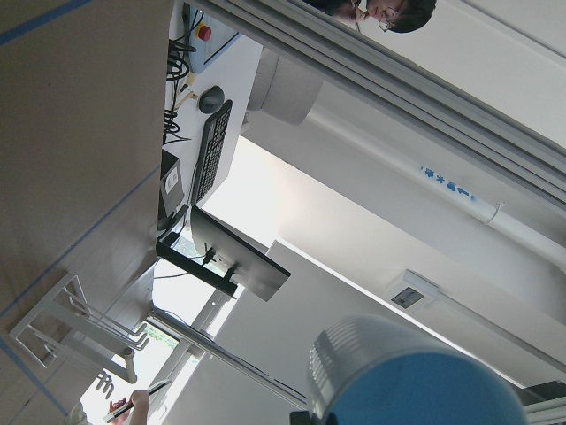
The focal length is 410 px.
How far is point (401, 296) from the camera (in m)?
2.731
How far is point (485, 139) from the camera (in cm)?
45.7
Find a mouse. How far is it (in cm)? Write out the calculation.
Position in the image: (210, 101)
Endpoints: (201, 111), (221, 90)
Span in pixels = √((221 − 201)² + (111 − 90)²) = 29 px
Physical span ≈ 8.4 cm
Depth = focal length × physical span / span in pixels = 410 × 8.4 / 29 = 118.8 cm
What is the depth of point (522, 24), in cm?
203.3
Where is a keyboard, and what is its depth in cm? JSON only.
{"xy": [217, 123], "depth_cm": 126.4}
